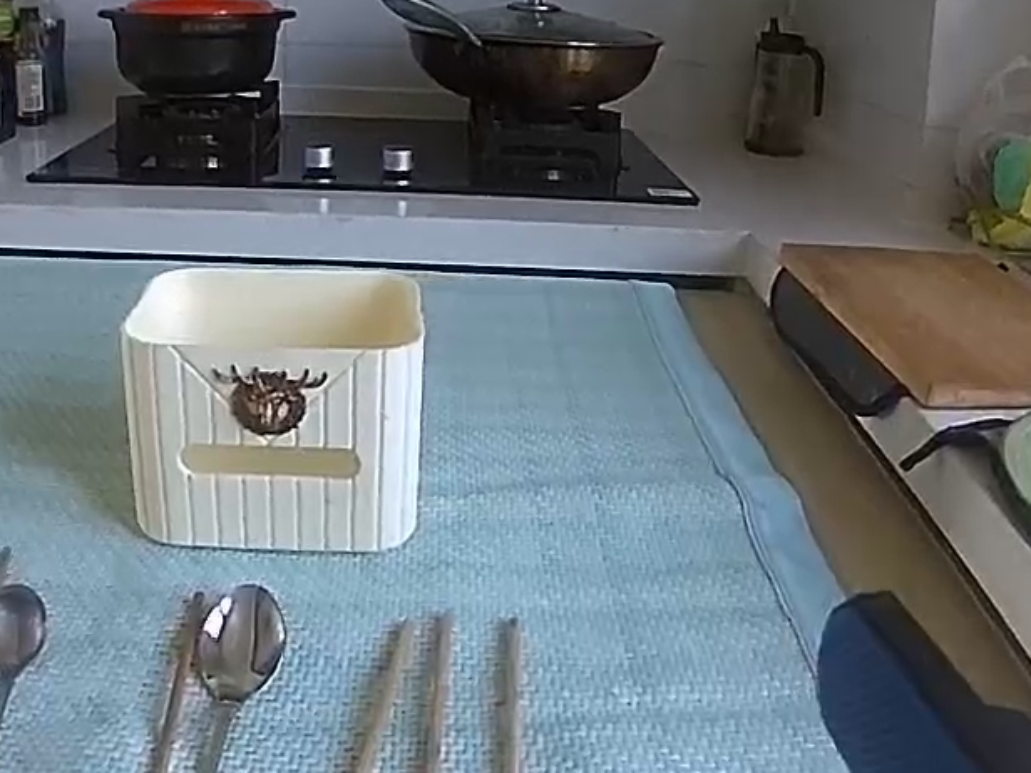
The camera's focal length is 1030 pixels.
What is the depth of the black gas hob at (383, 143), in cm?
130.9
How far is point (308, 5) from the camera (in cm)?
149.5
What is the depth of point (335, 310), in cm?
63.1
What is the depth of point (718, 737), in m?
0.42
